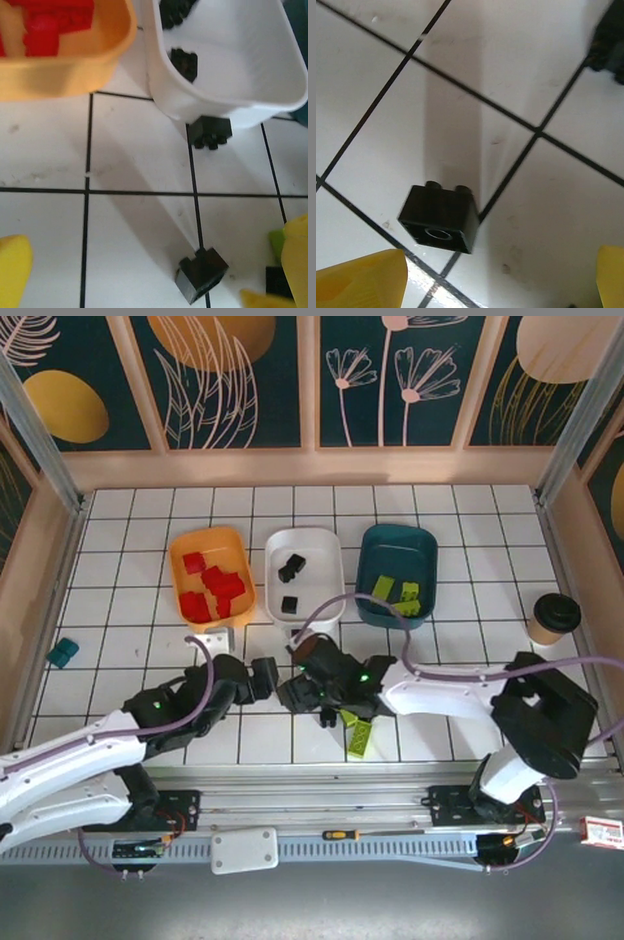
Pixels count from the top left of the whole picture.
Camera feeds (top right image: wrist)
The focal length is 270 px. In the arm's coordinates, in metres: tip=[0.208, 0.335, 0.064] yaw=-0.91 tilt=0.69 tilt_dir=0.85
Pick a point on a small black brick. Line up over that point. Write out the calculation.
Small black brick: pixel (441, 217)
Where the gripper would land: (513, 247)
Gap right in the image ≈ -0.028 m
Gap up in the image ≈ 0.016 m
Image right, in the arm's axes = (cos(yaw), sin(yaw)) = (cos(-0.91), sin(-0.91)) = (0.614, -0.790)
Image up, in the arm's axes = (-sin(yaw), cos(yaw)) = (0.790, 0.614)
Move = gap right × image right + gap up × image up = -0.028 × (0.614, -0.790) + 0.016 × (0.790, 0.614) = (-0.005, 0.032) m
New position = tip + move = (0.208, 0.335) + (-0.005, 0.032) = (0.203, 0.367) m
Length of the move = √((-0.005)² + 0.032²) = 0.032 m
Lined up already (within 0.02 m)? 0.032 ≥ 0.02, so no
